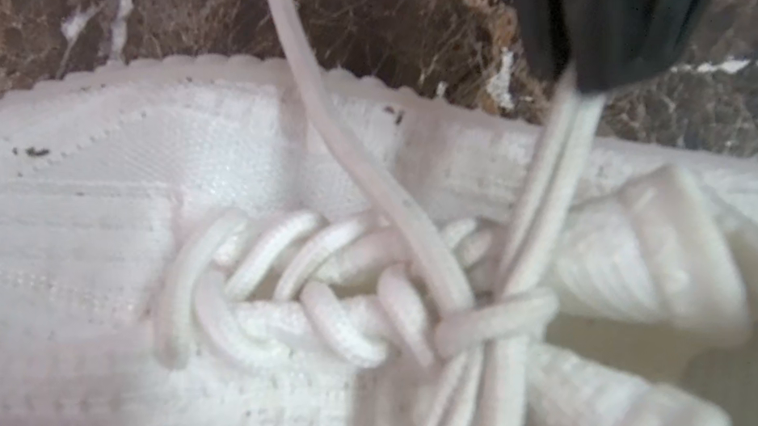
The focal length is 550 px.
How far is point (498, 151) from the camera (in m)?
0.101
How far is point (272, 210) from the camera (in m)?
0.105
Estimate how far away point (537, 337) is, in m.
0.070
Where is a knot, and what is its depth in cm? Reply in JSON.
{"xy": [503, 323], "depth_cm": 6.7}
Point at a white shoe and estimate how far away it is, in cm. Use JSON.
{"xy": [142, 320], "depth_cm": 9.9}
